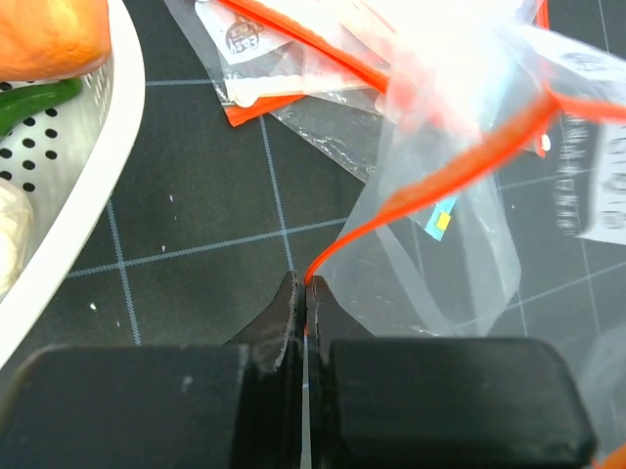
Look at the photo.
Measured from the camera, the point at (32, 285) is 136 mm away.
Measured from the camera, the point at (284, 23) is 261 mm away.
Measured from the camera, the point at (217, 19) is 253 mm away.
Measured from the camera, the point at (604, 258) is 405 mm away.
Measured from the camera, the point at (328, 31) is 279 mm away.
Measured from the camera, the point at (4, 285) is 147 mm away.
